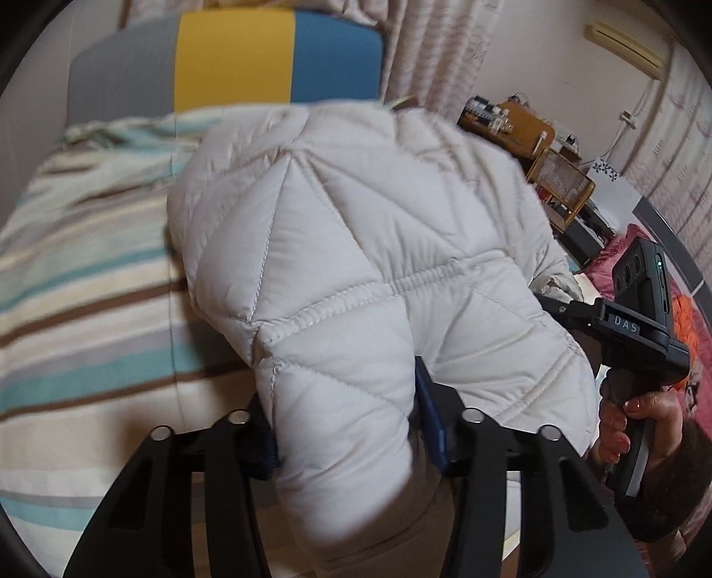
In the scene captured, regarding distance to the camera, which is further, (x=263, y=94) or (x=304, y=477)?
(x=263, y=94)

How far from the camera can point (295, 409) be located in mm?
75

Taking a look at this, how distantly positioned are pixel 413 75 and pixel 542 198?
1.292 m

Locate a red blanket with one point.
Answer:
[604, 268]

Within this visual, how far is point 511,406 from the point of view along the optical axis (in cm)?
10.8

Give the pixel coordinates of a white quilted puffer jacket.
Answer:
[356, 231]

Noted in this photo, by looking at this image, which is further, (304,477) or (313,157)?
(313,157)

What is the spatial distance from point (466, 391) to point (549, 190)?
1884 mm

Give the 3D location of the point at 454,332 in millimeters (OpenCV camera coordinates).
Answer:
(47, 17, 129)

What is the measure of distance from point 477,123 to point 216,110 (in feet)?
4.483

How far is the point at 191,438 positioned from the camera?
0.217ft

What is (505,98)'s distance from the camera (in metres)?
1.459

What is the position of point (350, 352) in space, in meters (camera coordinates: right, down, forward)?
(-0.002, 0.017, 0.088)

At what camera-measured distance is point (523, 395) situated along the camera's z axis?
0.363ft

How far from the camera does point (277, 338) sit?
86 millimetres

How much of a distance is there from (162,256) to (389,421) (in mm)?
186

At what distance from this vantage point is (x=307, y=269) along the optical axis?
102 millimetres

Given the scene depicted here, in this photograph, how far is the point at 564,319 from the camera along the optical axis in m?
0.199

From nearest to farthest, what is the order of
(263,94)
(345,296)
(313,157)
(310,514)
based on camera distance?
(310,514)
(345,296)
(313,157)
(263,94)
